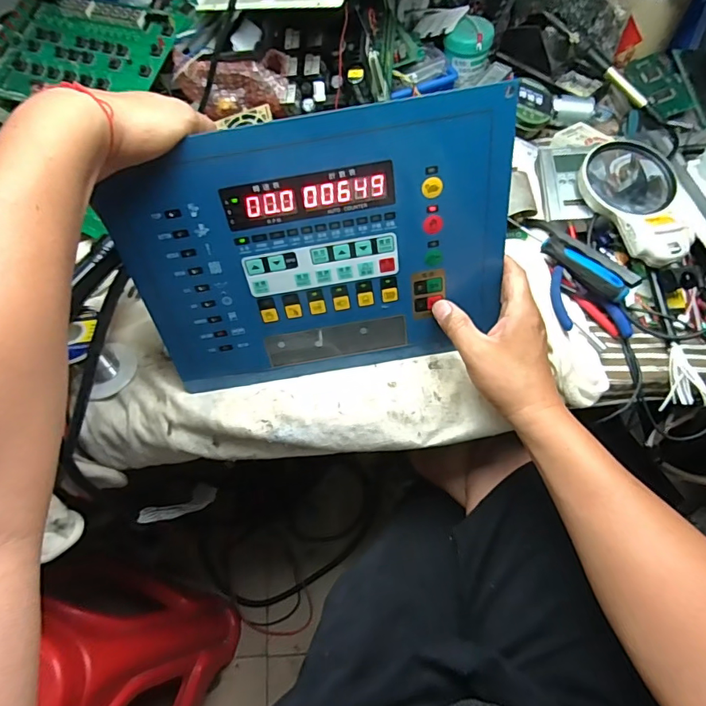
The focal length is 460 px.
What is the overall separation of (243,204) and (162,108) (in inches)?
3.09

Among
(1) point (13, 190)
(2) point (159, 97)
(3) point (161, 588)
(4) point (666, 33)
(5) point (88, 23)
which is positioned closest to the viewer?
(1) point (13, 190)

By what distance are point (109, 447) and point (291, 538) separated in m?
0.631

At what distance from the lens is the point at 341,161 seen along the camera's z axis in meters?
0.332

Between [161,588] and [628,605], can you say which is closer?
[628,605]

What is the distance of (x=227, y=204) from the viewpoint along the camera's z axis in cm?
34.3

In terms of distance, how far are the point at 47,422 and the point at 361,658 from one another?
0.338 meters

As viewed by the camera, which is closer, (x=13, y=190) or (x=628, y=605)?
(x=13, y=190)

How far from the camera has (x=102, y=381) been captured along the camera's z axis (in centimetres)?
45.2

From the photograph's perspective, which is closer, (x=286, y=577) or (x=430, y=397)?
(x=430, y=397)

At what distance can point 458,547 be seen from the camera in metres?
0.497

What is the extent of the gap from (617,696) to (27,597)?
1.411ft

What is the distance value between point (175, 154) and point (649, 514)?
16.02 inches

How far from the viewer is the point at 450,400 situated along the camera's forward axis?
43.8 centimetres

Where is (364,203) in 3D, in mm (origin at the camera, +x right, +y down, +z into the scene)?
(9, -115, 353)

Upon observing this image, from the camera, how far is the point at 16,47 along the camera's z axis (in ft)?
1.710

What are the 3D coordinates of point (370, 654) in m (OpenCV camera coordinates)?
(0.015, 0.265, 0.405)

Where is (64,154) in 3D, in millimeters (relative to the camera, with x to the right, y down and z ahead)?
(-148, -102, 236)

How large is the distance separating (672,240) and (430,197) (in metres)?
0.260

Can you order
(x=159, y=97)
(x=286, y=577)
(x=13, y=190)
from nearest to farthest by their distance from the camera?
1. (x=13, y=190)
2. (x=159, y=97)
3. (x=286, y=577)

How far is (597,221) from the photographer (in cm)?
48.5

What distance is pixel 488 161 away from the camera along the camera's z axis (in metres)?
0.341

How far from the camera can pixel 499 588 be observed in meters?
0.435
